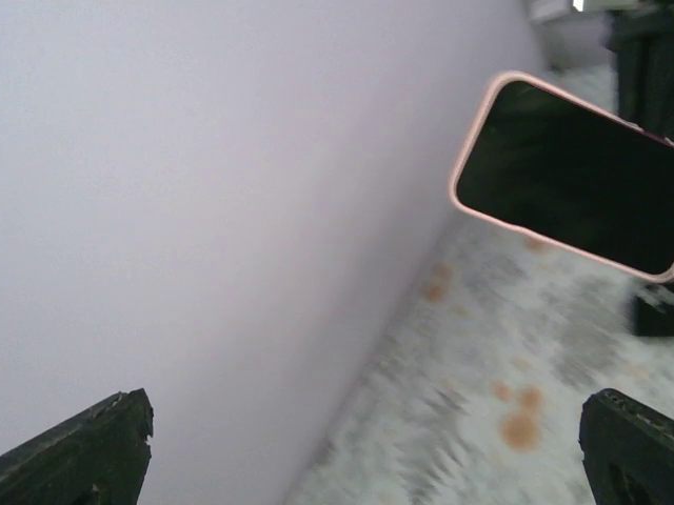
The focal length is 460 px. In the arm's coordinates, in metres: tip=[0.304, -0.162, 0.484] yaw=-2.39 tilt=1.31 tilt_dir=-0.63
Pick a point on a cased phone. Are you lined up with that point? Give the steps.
Cased phone: pixel (586, 177)
Spot straight below the gripper: below the image
Gap right in the image ≈ 0.067 m
Gap up in the image ≈ 0.161 m
Image right, in the arm's axes = (cos(yaw), sin(yaw)) = (cos(-2.39), sin(-2.39)) = (-0.731, -0.683)
Image up, in the arm's axes = (-sin(yaw), cos(yaw)) = (0.683, -0.731)
Move = gap right · image right + gap up · image up = 0.067 · (-0.731, -0.683) + 0.161 · (0.683, -0.731) = (0.061, -0.163) m
New position = tip + move = (0.304, -0.162) + (0.061, -0.163) = (0.365, -0.325) m
Length of the move = √(0.061² + (-0.163)²) = 0.174 m
Lined up (within 0.02 m)? 0.174 ≥ 0.02, so no
